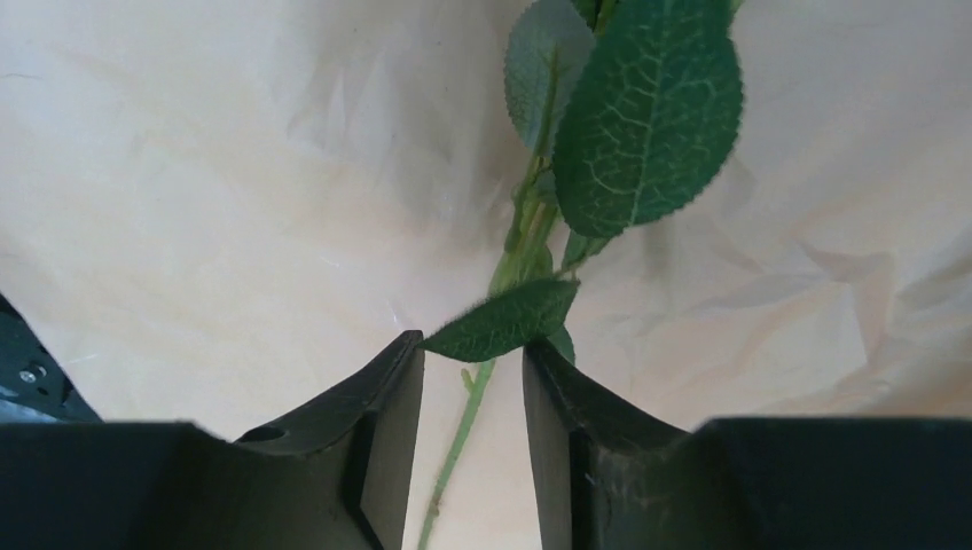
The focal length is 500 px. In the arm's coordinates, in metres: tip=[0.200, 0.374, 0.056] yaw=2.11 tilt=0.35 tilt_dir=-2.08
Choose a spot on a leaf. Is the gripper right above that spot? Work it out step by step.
Leaf: pixel (649, 125)
Where the gripper would land: (489, 279)
Error right in the image ≈ 0.038 m
Error up in the image ≈ 0.071 m
Image right, in the arm's axes = (cos(yaw), sin(yaw)) = (cos(2.11), sin(2.11)) = (-0.513, 0.858)
Image up, in the arm's axes = (-sin(yaw), cos(yaw)) = (-0.858, -0.513)
Move = error right × image right + error up × image up = 0.038 × (-0.513, 0.858) + 0.071 × (-0.858, -0.513) = (-0.080, -0.004) m
Target = tip + move = (0.200, 0.374) + (-0.080, -0.004) = (0.120, 0.370) m
Distance to move = √((-0.080)² + (-0.004)²) = 0.080 m
Lined up (within 0.02 m)? 0.080 ≥ 0.02, so no
